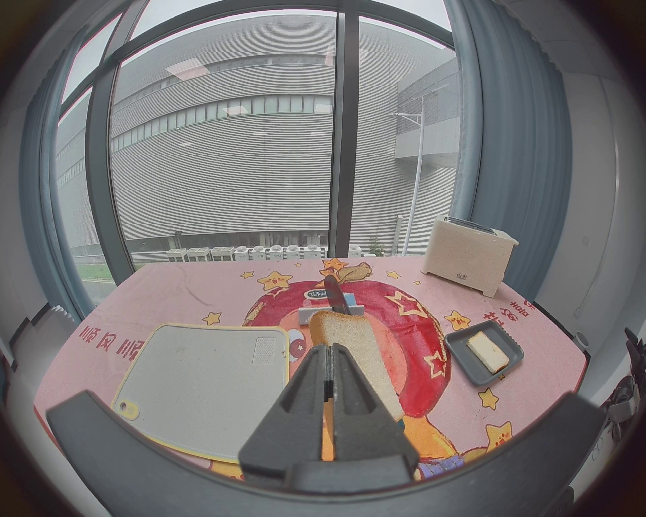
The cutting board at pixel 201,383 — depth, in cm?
18.2 cm
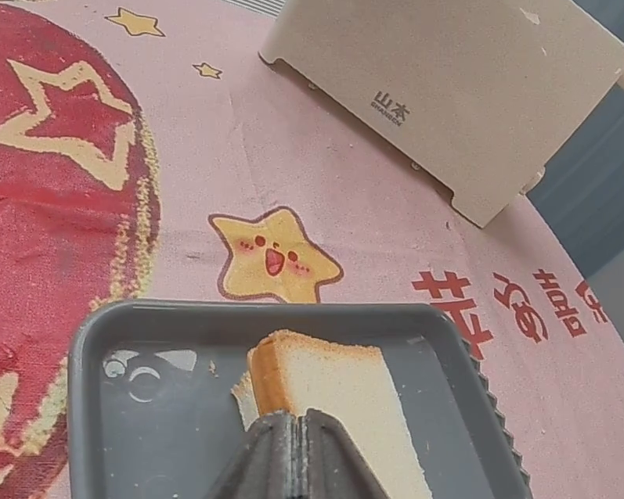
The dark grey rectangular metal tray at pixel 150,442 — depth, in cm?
10.2 cm
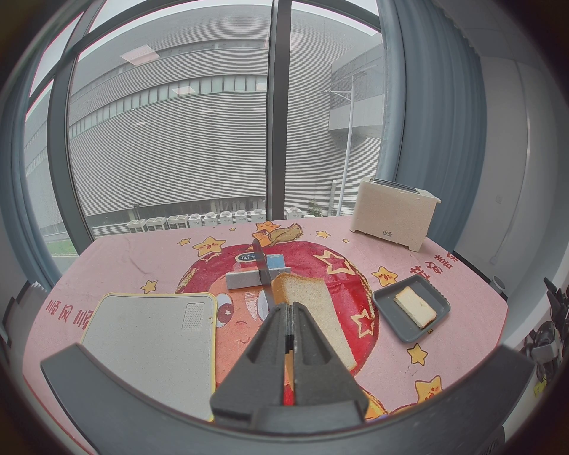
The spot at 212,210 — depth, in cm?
77.6 cm
